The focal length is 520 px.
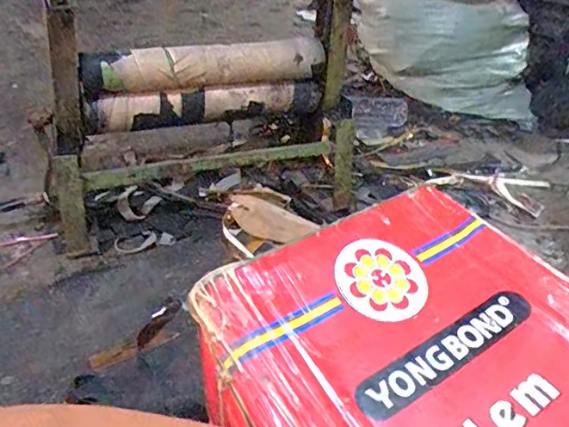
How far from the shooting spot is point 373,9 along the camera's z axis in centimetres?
170.1

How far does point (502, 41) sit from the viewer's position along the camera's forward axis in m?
1.714

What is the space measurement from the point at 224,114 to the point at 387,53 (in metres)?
0.826

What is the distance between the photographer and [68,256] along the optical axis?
3.293 feet

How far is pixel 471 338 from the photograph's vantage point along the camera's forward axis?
13.58 inches

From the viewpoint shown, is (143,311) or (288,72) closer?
(143,311)

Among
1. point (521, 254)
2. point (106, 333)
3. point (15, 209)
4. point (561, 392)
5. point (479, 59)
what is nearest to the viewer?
point (561, 392)

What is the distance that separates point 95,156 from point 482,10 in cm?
127.6

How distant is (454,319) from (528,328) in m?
0.047

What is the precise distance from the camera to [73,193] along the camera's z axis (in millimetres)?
1034

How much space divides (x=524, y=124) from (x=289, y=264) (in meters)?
1.548

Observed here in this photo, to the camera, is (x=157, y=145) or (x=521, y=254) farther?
(x=157, y=145)

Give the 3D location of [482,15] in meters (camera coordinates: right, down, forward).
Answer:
(0.634, -0.633, 1.685)

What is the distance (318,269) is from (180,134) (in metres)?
0.862

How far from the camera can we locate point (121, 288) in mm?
974

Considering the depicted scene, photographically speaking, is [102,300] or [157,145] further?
[157,145]

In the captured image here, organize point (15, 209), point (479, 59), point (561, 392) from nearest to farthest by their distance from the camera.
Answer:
point (561, 392) → point (15, 209) → point (479, 59)

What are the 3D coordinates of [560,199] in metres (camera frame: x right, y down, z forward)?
(0.698, -0.036, 1.333)

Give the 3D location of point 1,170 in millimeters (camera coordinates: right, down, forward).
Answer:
(-608, -93, 1111)

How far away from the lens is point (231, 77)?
1046 mm

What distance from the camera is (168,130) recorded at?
113.0 centimetres

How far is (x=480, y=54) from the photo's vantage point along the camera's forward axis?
1709mm

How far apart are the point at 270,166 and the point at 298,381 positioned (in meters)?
0.958
